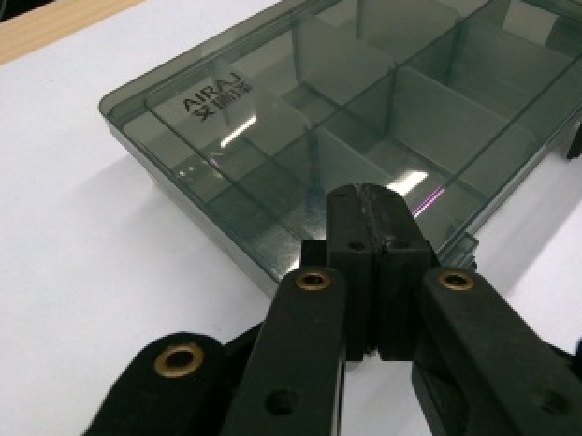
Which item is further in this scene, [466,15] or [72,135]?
[72,135]

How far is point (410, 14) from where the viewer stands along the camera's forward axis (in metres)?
0.201

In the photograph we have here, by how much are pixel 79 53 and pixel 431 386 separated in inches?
11.22

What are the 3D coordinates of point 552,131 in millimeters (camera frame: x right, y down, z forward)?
(91, -30, 132)

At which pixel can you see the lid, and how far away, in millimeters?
(377, 98), 166 millimeters

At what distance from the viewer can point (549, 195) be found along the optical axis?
169 mm

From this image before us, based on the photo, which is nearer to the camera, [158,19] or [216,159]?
[216,159]

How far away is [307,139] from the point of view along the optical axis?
14.8 centimetres

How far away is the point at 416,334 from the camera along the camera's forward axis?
0.262ft

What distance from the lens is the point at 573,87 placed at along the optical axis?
0.466 ft

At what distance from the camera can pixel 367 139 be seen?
0.606ft

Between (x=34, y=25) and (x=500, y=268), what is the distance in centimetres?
37.3

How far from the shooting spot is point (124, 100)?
0.546ft

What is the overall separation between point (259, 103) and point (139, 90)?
4.9 cm

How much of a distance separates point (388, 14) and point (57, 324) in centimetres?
21.0

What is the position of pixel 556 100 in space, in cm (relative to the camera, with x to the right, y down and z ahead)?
(9.7, -4.3, 13.9)

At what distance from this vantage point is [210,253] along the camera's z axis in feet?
0.568

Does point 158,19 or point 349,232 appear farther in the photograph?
point 158,19
